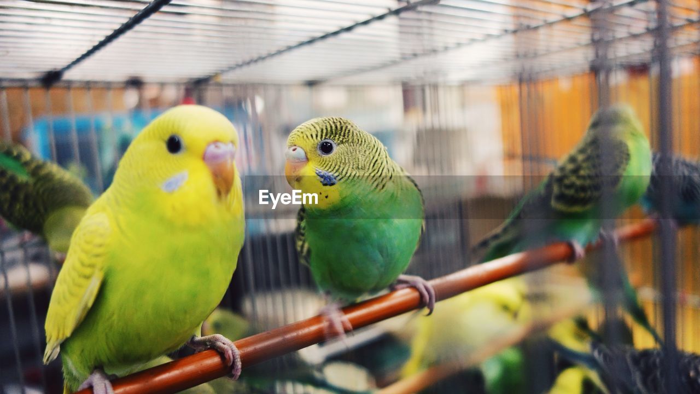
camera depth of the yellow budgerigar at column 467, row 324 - 11.5 inches
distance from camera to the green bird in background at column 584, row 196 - 10.7 inches
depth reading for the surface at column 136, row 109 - 9.9 inches
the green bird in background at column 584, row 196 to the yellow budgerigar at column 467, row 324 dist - 3.7 inches
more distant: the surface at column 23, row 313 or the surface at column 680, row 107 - the surface at column 680, row 107
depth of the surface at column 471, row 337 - 11.3 inches
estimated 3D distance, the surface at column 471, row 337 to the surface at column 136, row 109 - 8.4 inches
